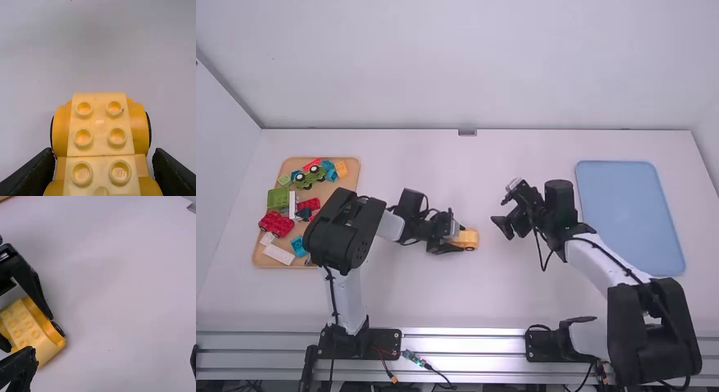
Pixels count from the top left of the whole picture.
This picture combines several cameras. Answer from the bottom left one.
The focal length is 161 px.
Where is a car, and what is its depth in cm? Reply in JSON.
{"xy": [30, 333], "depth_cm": 19.1}
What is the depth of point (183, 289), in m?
0.252
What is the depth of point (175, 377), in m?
0.194
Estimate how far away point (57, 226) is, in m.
0.335
